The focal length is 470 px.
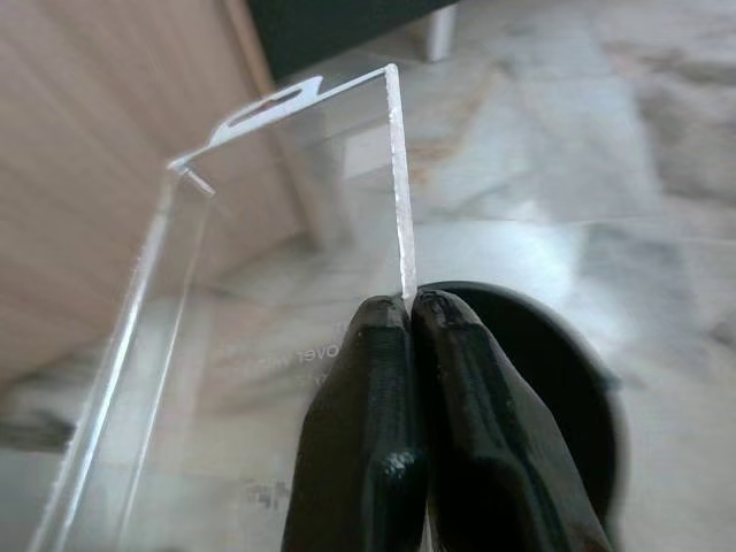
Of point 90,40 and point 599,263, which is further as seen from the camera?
point 599,263

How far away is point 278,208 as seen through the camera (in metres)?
0.181

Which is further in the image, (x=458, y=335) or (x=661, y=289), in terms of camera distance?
(x=661, y=289)

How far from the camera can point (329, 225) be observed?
17.0 cm

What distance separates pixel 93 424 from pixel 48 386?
880mm

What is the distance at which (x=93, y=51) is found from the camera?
12.88 inches

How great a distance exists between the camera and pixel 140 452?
12.5 centimetres

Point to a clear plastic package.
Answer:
[288,219]

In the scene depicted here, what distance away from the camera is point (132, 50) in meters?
0.341

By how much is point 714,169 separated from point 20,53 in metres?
0.999

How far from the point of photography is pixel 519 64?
0.909 metres

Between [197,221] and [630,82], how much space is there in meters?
0.970

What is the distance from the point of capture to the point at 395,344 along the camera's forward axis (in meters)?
0.069

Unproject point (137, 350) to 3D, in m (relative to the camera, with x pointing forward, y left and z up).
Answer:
(0.140, 0.071, -0.024)

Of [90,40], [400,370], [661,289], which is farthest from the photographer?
[661,289]

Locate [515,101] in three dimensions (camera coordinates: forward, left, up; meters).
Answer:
(0.883, -0.267, 0.318)

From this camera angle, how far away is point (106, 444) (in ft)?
0.401

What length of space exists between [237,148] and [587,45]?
0.966 metres
